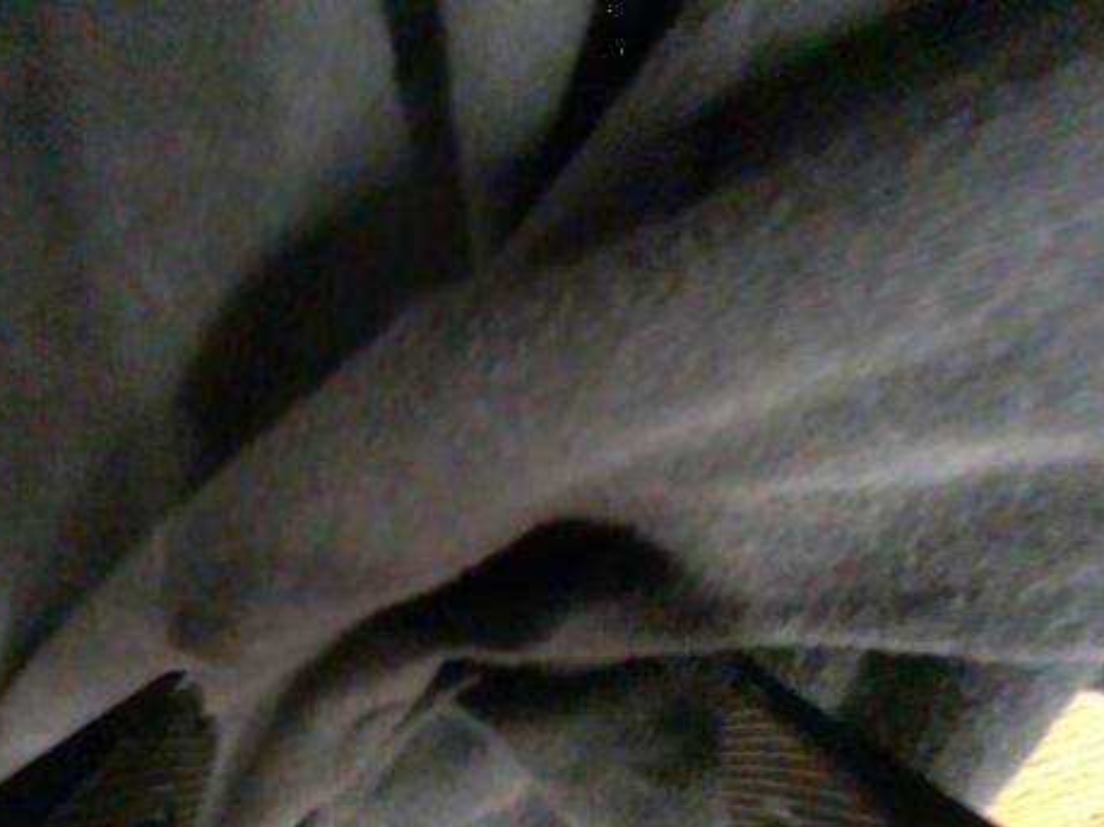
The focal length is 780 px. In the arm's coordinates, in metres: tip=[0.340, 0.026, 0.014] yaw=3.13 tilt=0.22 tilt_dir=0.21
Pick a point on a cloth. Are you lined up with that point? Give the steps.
Cloth: at (419, 364)
Where the gripper would land: (475, 673)
Gap right in the image ≈ -0.005 m
Gap up in the image ≈ 0.045 m
Image right, in the arm's axes = (cos(yaw), sin(yaw)) = (cos(3.13), sin(3.13)) = (-1.000, 0.012)
Image up, in the arm's axes = (-sin(yaw), cos(yaw)) = (-0.012, -1.000)
Move = gap right · image right + gap up · image up = -0.005 · (-1.000, 0.012) + 0.045 · (-0.012, -1.000) = (0.004, -0.045) m
Target = tip + move = (0.340, 0.026) + (0.004, -0.045) = (0.344, -0.019) m
Length of the move = √(0.004² + (-0.045)²) = 0.045 m
Lined up (within 0.02 m)? 0.045 ≥ 0.02, so no
